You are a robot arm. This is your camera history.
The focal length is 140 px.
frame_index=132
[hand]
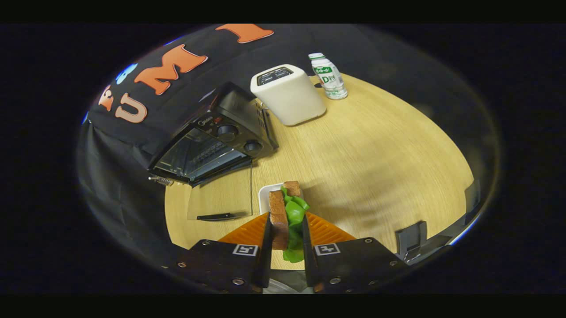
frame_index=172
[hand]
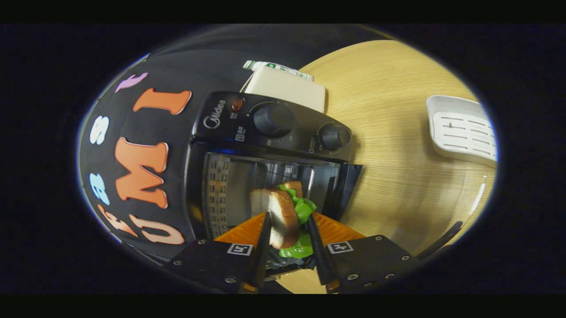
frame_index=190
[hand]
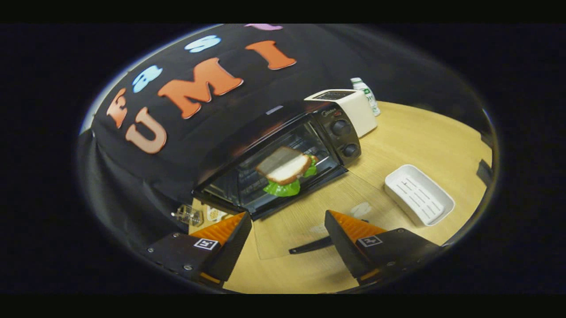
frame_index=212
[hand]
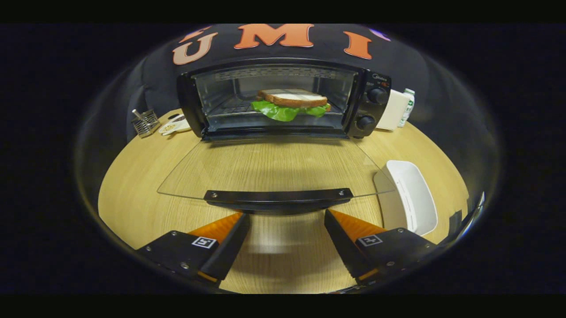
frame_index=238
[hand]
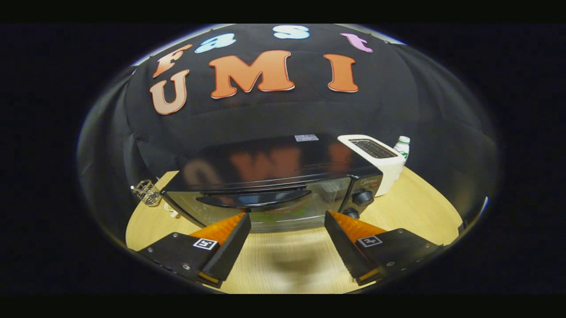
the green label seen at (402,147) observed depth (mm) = 348
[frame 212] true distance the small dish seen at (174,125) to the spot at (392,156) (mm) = 654
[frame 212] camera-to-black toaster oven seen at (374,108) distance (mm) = 209
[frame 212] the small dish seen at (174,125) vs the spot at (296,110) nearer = spot at (296,110)
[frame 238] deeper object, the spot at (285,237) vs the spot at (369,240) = spot at (285,237)
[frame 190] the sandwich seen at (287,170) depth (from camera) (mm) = 296
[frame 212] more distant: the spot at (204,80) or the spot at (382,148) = spot at (382,148)
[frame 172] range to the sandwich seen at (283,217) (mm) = 132
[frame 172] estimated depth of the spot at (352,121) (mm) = 200
